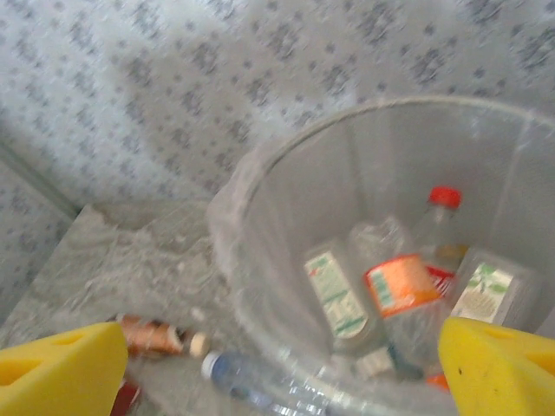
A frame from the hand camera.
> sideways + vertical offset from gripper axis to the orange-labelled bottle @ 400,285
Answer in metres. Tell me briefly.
Go 0.100 m right and 0.105 m down.
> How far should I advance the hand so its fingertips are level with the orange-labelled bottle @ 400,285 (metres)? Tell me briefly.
Approximately 0.156 m.
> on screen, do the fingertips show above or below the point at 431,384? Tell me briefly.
In the photo, the fingertips are above the point at 431,384.
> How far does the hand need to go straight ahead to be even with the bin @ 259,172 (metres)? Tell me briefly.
I'd say 0.216 m.
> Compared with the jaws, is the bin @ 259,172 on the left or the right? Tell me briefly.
Left for the bin @ 259,172.
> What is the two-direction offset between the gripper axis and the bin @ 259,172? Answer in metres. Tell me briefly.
Go 0.017 m left and 0.028 m down.
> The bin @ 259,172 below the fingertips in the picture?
No.
